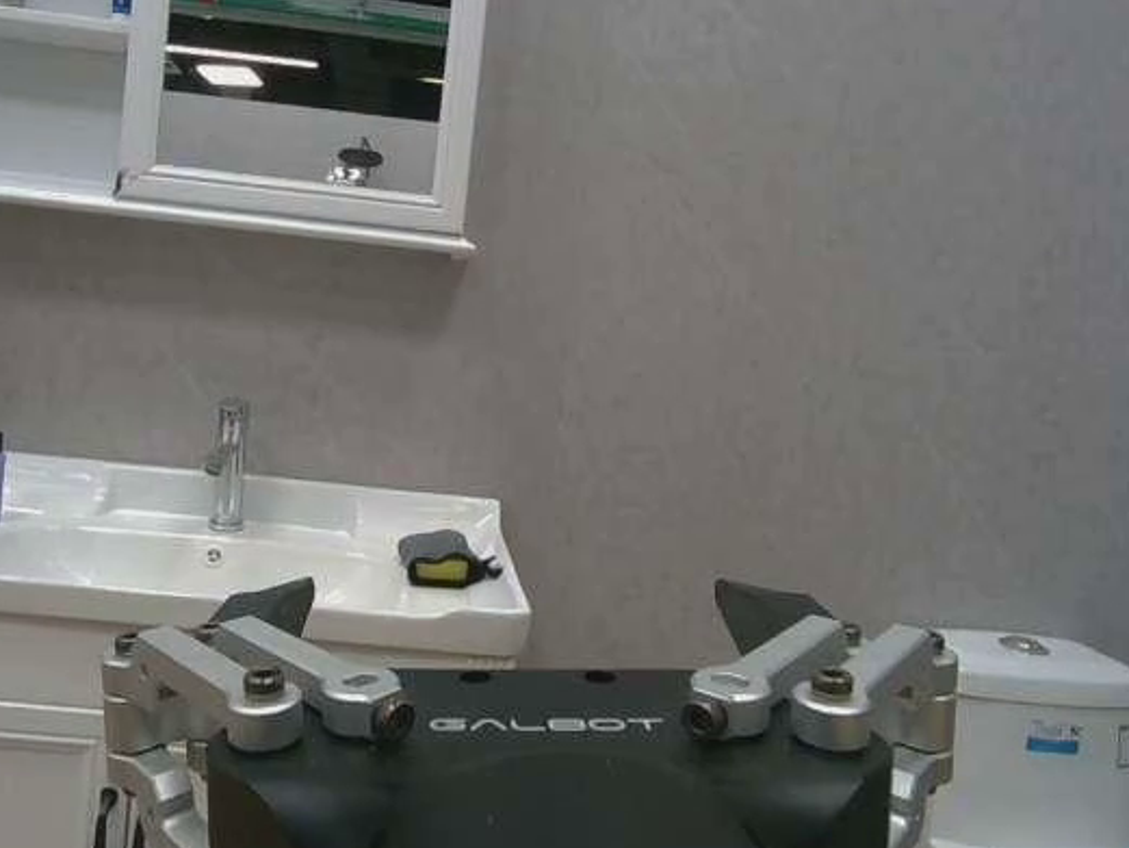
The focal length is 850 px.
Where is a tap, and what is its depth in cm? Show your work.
Position in the image: (222, 465)
Opposite edges: (222, 530), (228, 400)
Apparent size = sqrt((228 - 222)^2 + (530 - 400)^2) = 130 px
Real size ≈ 19.1 cm
Distance = focal length * real size / apparent size = 850 * 19.1 / 130 = 124.9 cm
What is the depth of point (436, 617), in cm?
85.1
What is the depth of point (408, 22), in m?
1.18
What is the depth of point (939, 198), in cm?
130.0
